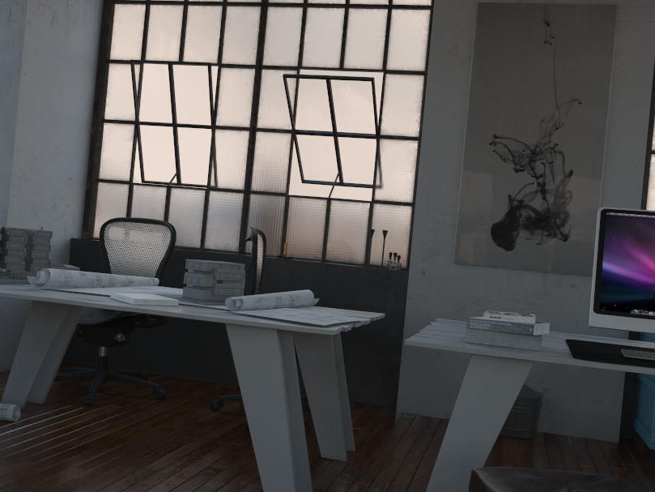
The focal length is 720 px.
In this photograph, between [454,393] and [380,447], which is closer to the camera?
[380,447]

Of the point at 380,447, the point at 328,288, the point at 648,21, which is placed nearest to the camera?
the point at 380,447

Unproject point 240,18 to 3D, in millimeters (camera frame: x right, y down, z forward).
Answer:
(-631, -1648, 5255)

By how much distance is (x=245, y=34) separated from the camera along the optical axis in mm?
5238

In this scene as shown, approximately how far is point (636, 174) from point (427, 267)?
138 centimetres

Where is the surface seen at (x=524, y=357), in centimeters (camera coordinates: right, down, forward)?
(67, 38, 240)

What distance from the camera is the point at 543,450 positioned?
3.89 meters

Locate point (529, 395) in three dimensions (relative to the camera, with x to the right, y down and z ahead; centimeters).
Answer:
(117, 86, 411)

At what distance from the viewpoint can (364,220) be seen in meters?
4.97

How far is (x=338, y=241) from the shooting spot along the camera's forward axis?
5.02 meters

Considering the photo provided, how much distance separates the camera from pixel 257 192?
203 inches

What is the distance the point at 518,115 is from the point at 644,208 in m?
1.01

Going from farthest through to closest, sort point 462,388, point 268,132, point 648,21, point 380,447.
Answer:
point 268,132
point 648,21
point 380,447
point 462,388

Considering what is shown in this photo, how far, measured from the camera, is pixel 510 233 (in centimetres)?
439

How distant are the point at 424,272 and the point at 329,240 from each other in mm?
805

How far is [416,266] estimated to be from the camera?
455 cm

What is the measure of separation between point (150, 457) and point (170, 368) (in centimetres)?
196

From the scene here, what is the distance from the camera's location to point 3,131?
472 centimetres

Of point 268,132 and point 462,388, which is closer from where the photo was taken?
point 462,388

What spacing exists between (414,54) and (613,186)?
5.29 feet

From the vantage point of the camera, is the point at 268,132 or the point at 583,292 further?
the point at 268,132

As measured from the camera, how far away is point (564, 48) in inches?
171

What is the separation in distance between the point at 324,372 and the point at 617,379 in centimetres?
194
